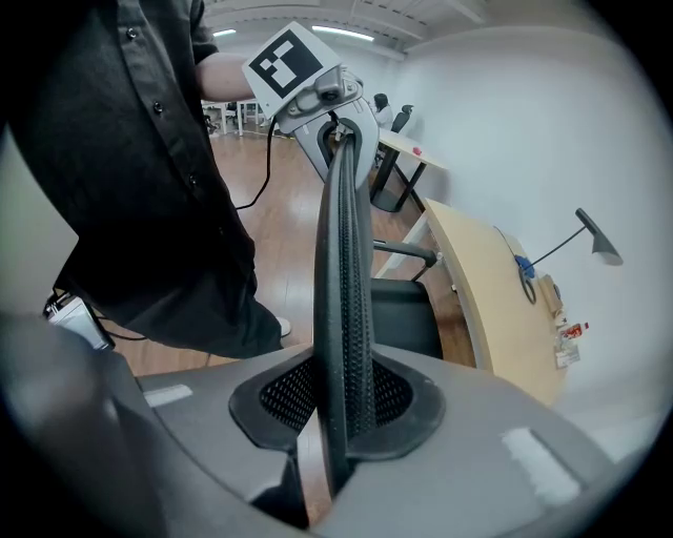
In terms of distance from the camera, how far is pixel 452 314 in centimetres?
126.0

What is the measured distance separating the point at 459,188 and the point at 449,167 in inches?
13.69

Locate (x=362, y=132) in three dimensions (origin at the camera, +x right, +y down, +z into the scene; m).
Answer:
(0.025, -0.147, 0.146)

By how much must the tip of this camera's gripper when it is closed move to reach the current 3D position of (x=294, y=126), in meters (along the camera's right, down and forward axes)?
(-0.046, -0.216, 0.041)

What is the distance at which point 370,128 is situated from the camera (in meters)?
0.141

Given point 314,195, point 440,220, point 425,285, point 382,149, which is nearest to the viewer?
point 440,220

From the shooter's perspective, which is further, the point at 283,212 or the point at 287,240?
the point at 283,212

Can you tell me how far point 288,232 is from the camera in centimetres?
131.4

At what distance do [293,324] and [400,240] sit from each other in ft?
4.327

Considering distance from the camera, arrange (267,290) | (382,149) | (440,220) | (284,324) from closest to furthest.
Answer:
(440,220), (284,324), (267,290), (382,149)

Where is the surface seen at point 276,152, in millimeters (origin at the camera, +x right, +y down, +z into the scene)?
(-1041, -1820, 2158)

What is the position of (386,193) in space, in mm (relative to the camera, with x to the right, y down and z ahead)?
(643, -986, 2048)

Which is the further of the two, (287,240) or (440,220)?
(287,240)

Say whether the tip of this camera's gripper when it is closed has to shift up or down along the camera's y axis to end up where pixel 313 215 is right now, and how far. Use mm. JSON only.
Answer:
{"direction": "up", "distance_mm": 529}

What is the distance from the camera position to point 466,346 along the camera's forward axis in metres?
1.108

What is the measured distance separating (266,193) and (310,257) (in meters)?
0.951

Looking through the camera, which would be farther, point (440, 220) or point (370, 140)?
point (440, 220)

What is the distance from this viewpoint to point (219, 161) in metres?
1.773

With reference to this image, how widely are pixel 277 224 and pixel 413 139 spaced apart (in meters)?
2.726

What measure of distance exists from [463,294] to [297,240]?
1.187m

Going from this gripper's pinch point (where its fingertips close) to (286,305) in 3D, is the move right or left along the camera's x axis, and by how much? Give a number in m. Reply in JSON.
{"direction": "left", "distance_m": 0.350}

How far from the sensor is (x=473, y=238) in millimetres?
571

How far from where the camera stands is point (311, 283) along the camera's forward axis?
3.718 ft

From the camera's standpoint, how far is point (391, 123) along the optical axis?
2137 mm

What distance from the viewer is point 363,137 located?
5.87 inches

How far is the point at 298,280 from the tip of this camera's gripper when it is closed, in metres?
1.055

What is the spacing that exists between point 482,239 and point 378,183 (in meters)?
1.518
